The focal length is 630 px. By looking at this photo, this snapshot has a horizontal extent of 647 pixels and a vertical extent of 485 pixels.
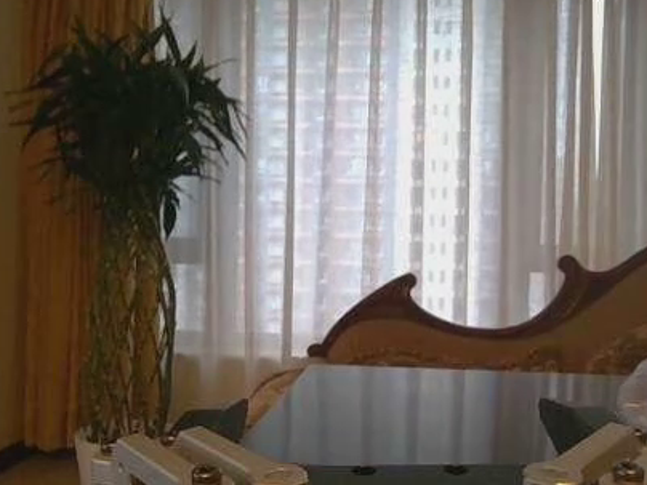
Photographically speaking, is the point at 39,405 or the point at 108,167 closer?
the point at 108,167

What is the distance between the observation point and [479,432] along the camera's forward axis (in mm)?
615

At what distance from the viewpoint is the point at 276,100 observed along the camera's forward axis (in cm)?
289.2

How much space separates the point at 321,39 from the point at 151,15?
2.483 ft

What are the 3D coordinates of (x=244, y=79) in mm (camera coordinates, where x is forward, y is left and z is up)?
(2918, 357, 741)

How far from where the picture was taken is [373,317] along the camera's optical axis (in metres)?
2.192

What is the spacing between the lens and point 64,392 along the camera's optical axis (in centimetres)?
283.4

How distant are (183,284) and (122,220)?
830 mm

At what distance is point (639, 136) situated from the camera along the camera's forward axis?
271.1 centimetres

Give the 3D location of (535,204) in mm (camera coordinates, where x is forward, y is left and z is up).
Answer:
(2732, -934, 169)

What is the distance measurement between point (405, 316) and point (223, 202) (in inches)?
45.11

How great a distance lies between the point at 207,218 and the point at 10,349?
1028 millimetres

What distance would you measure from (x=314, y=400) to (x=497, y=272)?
215.7 centimetres

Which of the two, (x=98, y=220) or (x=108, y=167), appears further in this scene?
(x=98, y=220)

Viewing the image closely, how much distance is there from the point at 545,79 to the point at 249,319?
1.699 m

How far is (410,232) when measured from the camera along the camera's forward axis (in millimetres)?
2799

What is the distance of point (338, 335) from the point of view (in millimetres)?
2190

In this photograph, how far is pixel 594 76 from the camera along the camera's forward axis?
8.955 feet

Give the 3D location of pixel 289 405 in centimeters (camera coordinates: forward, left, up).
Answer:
(70.8, 3.8, -18.4)

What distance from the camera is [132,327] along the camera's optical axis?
2152 millimetres
